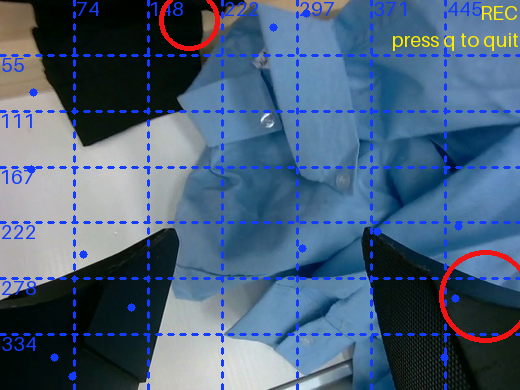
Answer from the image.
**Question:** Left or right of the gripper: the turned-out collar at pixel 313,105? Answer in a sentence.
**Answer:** Horizontally, the turned-out collar at pixel 313,105 is offset from the gripper to the right.

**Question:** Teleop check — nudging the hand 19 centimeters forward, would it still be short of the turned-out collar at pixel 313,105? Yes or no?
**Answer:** No

